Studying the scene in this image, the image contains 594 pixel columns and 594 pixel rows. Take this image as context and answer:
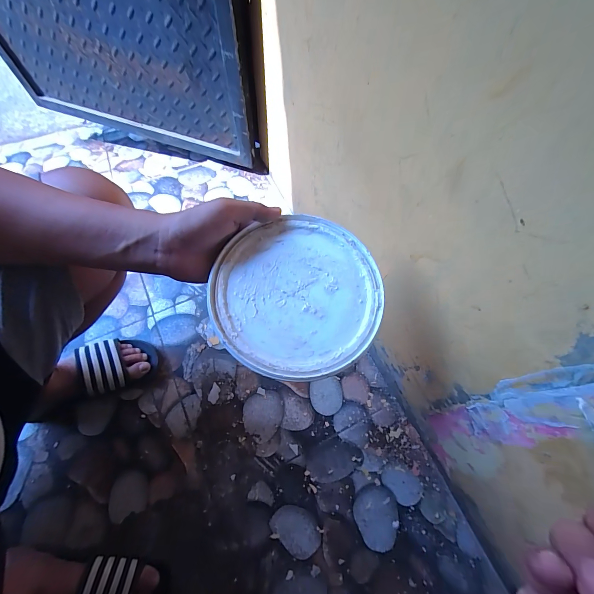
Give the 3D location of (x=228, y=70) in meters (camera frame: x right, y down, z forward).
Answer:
(-0.152, -0.500, 0.670)

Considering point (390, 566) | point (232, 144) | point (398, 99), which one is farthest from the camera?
point (232, 144)

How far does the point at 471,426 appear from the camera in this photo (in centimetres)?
41.4

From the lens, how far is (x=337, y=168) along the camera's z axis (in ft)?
1.658

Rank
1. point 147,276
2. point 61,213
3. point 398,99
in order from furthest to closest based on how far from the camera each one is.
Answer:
point 147,276
point 398,99
point 61,213

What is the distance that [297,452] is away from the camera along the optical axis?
57.7 cm

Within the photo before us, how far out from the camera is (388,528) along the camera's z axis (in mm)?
530

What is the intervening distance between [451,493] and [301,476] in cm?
27.5

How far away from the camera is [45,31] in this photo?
77.2 cm

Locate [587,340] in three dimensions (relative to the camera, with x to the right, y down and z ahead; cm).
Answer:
(21.9, 3.3, 22.8)

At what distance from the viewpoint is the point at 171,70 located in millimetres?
722

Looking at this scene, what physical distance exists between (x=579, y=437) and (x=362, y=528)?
0.405m

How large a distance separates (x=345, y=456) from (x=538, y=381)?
391 mm

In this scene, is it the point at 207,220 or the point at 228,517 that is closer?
the point at 207,220

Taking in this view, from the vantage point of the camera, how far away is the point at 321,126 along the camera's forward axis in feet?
1.633

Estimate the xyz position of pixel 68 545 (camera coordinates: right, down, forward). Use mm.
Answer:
(-379, 412, 504)

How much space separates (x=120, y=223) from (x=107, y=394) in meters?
0.469

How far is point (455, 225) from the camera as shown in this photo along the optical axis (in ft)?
1.015

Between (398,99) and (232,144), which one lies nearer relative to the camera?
(398,99)

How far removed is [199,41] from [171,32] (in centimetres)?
6.8

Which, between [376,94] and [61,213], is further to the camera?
[376,94]

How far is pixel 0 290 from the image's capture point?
32.9 cm

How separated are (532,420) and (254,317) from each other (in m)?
0.301
